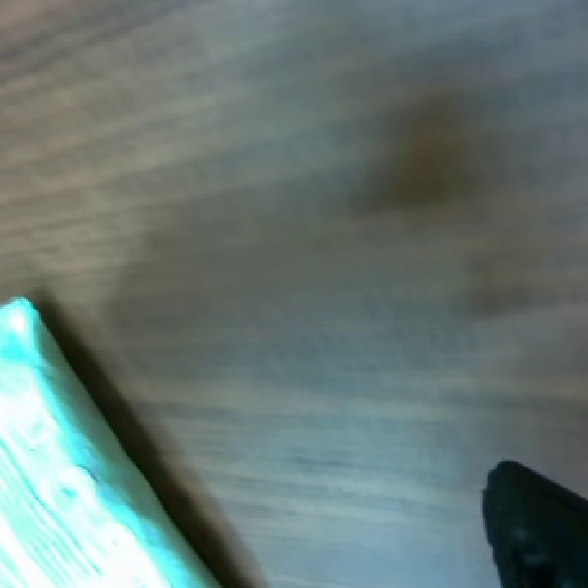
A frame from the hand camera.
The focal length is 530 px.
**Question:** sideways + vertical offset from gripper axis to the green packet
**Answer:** Just 1.8 inches left and 1.8 inches down.

